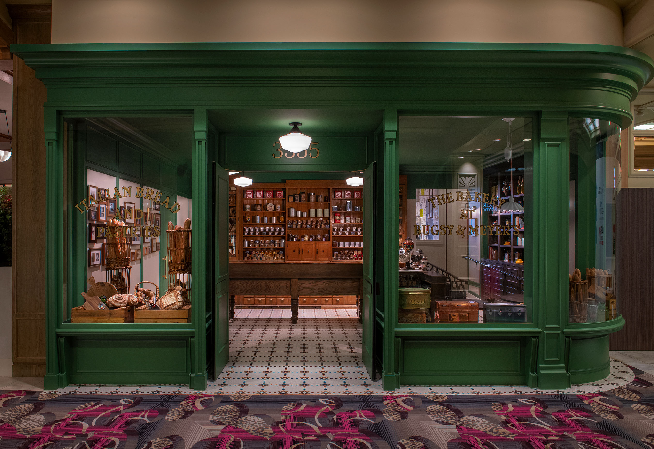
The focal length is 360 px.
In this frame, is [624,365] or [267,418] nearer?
[267,418]

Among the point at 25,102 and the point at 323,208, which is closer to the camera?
the point at 25,102

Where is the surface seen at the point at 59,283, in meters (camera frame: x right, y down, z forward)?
(-2.63, 0.58, 3.49)

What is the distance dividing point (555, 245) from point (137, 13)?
15.3 ft

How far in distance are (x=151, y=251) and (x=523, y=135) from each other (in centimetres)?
402

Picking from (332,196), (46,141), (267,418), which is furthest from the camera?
(332,196)

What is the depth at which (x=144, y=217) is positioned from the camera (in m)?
3.65

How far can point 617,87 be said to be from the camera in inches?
138

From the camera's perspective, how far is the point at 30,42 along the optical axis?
12.7 ft

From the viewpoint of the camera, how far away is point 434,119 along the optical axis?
361cm

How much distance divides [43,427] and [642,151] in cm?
709

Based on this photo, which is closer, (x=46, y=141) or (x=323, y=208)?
(x=46, y=141)

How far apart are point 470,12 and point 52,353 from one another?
17.2ft

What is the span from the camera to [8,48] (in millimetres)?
4016

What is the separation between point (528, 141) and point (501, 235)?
981mm

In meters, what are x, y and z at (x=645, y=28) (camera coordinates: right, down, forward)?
(3.17, -1.96, 3.54)

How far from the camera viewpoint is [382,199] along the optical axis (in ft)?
13.0

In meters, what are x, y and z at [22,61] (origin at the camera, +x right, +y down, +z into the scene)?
(-3.28, -1.76, 3.83)

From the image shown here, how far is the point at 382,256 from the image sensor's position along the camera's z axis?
3.84 m

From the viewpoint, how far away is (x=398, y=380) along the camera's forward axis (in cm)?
347

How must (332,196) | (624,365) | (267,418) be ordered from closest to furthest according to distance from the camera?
(267,418), (624,365), (332,196)

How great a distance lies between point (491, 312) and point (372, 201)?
5.48 feet

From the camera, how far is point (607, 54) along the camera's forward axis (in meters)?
3.24
